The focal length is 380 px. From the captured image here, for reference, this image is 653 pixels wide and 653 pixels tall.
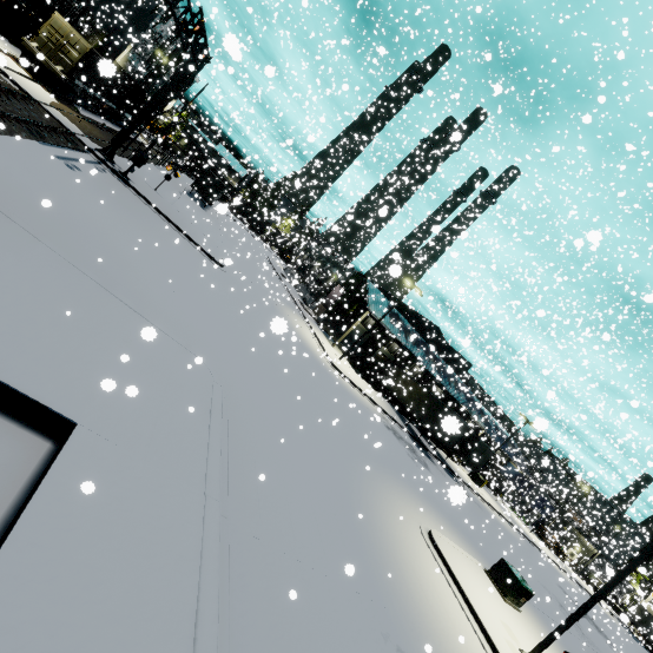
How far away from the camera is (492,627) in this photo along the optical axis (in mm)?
13299

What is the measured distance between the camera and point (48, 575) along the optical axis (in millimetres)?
4158

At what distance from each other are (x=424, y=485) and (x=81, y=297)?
22010mm

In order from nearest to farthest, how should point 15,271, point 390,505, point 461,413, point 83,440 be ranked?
point 83,440 → point 15,271 → point 390,505 → point 461,413

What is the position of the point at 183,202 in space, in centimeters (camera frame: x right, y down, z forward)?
(-1324, -1156, 3485)

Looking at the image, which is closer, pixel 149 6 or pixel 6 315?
pixel 6 315

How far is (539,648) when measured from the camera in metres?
13.5

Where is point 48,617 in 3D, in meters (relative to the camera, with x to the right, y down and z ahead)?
(-2.75, 2.88, 3.89)

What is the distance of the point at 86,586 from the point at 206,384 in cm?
623

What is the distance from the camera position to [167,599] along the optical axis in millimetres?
4989

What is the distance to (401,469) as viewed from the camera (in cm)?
2215

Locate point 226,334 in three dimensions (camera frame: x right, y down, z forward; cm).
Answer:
(-420, 31, 1611)

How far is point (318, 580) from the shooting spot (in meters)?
8.21

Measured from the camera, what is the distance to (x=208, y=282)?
66.8 feet

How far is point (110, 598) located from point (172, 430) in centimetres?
345

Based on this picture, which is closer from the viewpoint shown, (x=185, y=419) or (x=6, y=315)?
(x=6, y=315)

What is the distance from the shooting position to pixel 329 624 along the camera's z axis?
24.4ft

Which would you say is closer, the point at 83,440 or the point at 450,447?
the point at 83,440

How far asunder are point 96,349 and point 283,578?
19.1 feet

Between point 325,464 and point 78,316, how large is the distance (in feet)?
29.9

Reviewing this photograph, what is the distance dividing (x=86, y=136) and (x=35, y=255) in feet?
63.0

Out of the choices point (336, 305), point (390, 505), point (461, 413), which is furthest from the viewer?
point (461, 413)

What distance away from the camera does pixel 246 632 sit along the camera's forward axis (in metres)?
5.87
